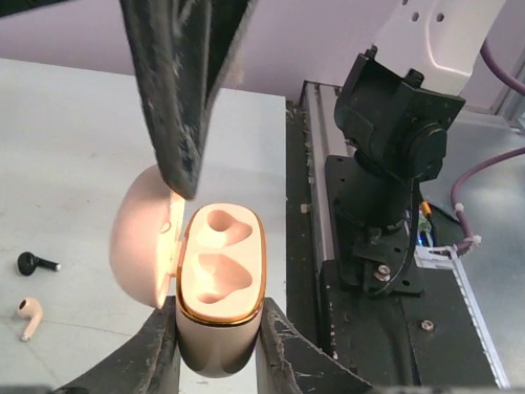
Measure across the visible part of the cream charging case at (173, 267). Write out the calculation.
Actual size ~ 3.9 cm
Opposite edges: (112, 239), (261, 308)
Apparent size = sqrt((261 - 112)**2 + (308 - 239)**2) = 164 px
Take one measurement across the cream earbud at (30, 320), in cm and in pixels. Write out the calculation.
Actual size ~ 2.8 cm
Opposite edges: (30, 298), (30, 337)
Apparent size = 337 - 298 = 39 px
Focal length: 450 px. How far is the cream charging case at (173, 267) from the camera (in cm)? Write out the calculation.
Distance from the camera = focal length * actual size / apparent size = 450 * 3.9 / 164 = 10.7 cm
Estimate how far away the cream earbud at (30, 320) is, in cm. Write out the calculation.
Distance from the camera = focal length * actual size / apparent size = 450 * 2.8 / 39 = 32.3 cm
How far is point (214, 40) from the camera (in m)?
0.12
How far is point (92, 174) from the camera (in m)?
0.46
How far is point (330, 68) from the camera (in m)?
0.66
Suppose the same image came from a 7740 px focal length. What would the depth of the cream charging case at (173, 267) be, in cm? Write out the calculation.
Distance from the camera = focal length * actual size / apparent size = 7740 * 3.9 / 164 = 184.1 cm
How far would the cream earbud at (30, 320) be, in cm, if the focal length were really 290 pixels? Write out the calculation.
Distance from the camera = focal length * actual size / apparent size = 290 * 2.8 / 39 = 20.8 cm
